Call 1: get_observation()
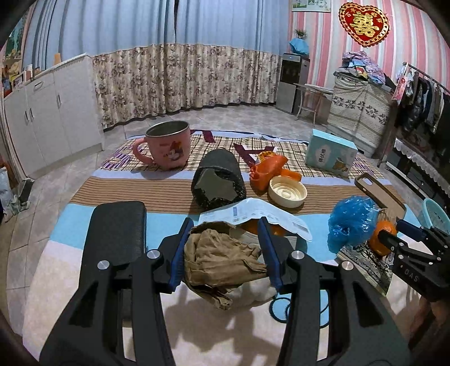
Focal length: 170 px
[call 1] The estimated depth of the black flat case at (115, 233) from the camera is 17 cm.
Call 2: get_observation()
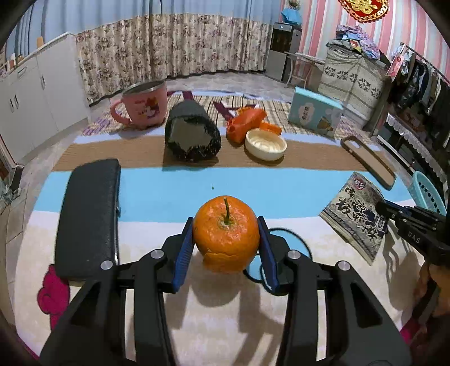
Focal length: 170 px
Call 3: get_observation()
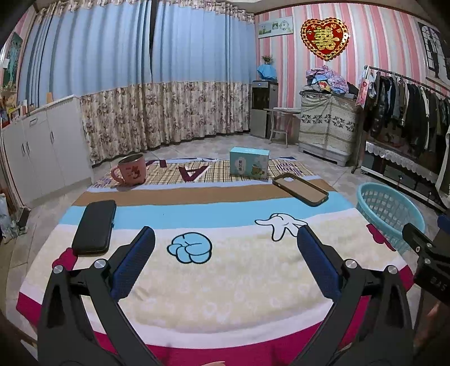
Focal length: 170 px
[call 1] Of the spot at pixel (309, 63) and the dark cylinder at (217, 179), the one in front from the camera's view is the dark cylinder at (217, 179).
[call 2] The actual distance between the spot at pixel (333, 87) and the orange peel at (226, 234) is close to 234 cm.
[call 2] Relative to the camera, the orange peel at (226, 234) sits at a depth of 9 cm.
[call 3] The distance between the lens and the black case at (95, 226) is 26 cm.
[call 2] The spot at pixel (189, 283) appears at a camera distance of 12 cm.
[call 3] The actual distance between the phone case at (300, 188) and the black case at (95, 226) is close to 48 cm.
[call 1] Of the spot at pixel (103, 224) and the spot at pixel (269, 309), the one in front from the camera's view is the spot at pixel (269, 309).
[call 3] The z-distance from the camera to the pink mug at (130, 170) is 41 cm.
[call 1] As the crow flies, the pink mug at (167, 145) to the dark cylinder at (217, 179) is 11 cm.
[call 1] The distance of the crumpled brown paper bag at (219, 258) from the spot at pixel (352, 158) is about 35 cm.
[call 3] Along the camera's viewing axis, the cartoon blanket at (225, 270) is 22 cm out.
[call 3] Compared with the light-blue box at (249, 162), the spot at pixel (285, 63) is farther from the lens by 193 cm.
